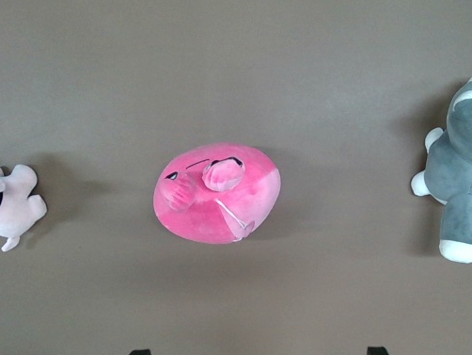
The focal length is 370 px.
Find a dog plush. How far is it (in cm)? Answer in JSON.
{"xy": [9, 211], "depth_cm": 57.4}
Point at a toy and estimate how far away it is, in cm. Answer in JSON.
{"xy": [216, 192], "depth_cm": 46.9}
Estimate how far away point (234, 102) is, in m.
0.594
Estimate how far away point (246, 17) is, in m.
0.567
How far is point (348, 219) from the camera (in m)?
0.627
